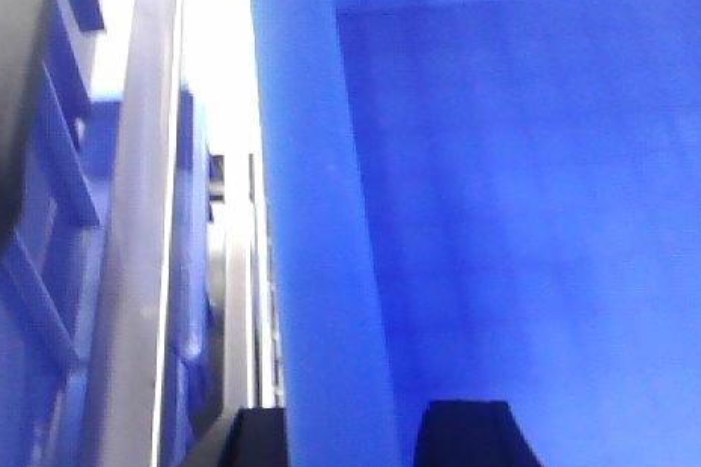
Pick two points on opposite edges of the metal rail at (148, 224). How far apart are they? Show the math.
True size ≈ 3.5 cm
Edges: (110, 222), (172, 226)
Apparent size = √((172 - 110)² + (226 - 222)²) = 62 px
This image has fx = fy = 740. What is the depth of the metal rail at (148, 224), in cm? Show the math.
Distance = focal length × true size / apparent size = 740 × 3.5 / 62 = 41.8 cm
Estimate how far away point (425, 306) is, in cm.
28.0
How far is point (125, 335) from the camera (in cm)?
37.4
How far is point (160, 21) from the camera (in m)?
0.52
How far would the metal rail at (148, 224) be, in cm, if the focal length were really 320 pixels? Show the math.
Distance = focal length × true size / apparent size = 320 × 3.5 / 62 = 18.1 cm
